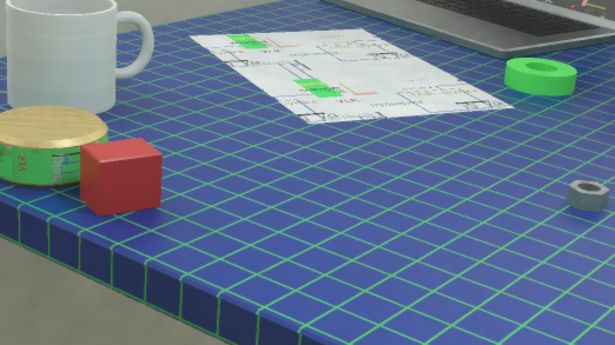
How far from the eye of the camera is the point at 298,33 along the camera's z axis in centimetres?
122.9

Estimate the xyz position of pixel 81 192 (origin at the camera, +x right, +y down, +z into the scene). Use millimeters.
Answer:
(-151, 13, 741)

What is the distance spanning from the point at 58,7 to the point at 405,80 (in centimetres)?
34.0

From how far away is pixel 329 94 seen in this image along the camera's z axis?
1.018 metres

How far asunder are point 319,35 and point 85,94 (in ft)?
1.270

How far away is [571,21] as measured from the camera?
1333mm

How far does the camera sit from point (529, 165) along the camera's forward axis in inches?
34.67

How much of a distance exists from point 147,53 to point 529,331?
46.8 cm

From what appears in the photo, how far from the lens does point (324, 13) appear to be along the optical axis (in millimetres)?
1334

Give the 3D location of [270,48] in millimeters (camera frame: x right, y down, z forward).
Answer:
(-39, -129, 1157)

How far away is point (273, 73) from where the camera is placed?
1.070 meters

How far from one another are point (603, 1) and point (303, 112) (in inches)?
21.08

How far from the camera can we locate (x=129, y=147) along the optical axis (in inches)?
28.91

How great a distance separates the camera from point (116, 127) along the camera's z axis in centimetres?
88.8
